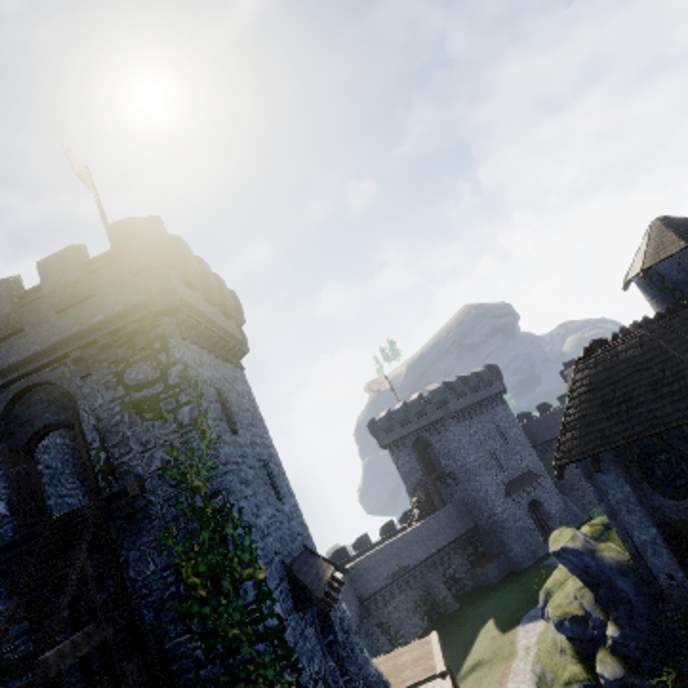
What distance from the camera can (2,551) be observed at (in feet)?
57.6

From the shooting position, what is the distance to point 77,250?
1858cm

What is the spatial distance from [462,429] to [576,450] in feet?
127

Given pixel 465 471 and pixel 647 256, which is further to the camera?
pixel 465 471

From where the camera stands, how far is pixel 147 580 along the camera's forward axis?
17584mm

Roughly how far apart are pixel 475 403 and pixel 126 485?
172 feet

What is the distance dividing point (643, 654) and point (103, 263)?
22586 mm

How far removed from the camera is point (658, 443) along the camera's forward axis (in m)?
23.2

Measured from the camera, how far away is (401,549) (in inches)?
2252

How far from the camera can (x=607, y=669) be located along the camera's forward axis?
81.1 ft

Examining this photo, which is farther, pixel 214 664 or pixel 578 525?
pixel 578 525

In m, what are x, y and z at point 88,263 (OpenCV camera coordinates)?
(-8.37, -2.58, 18.79)

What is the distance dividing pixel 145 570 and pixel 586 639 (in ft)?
58.1

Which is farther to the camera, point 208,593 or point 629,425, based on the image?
point 629,425

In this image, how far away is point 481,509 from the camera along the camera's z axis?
208ft

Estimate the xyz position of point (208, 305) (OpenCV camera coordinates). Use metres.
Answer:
(-5.48, -1.54, 23.79)

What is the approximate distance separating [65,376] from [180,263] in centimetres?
535

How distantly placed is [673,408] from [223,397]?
15288 mm

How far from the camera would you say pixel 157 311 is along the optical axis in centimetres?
1835

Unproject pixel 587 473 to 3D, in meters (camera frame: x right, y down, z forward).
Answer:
(9.04, 4.70, 25.86)

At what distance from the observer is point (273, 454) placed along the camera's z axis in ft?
86.6

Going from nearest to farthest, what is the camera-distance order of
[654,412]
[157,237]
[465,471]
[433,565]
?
[157,237]
[654,412]
[433,565]
[465,471]

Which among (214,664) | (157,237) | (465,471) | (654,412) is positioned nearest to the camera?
(214,664)
